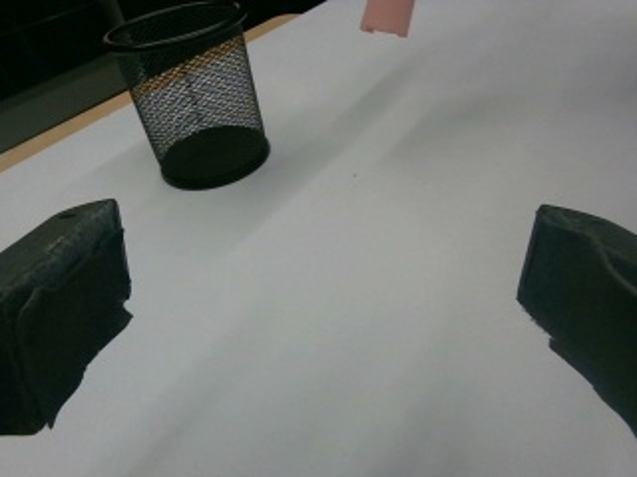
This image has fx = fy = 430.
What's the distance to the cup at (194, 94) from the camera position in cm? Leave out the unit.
25.7
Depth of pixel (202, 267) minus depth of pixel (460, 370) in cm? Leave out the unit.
6.4
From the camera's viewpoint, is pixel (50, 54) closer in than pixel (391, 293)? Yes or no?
no
